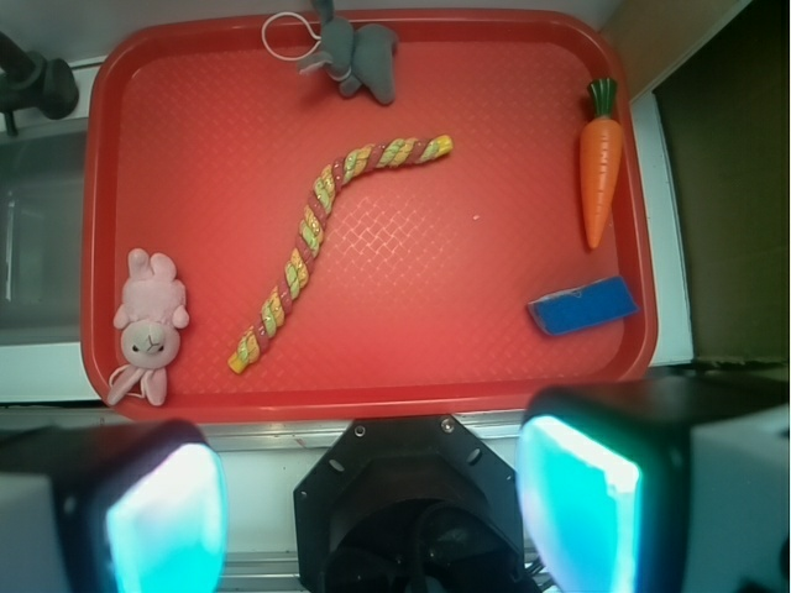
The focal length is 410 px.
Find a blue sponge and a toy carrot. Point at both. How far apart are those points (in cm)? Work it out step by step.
Blue sponge: pixel (585, 305), depth ~ 27.7 cm
Toy carrot: pixel (600, 173), depth ~ 28.2 cm
Offset in the image plane ~ 9.5 cm
Depth offset = 28.2 - 27.7 = 0.5 cm
Distance = sqrt(offset in the image plane**2 + depth offset**2) = sqrt(9.5**2 + 0.5**2) = 9.5 cm
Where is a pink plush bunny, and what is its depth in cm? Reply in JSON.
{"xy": [148, 325], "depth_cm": 26.8}
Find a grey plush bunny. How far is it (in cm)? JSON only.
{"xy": [357, 56], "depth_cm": 28.5}
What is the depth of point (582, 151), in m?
0.29
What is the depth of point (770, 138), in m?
0.22
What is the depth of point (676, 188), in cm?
30.9
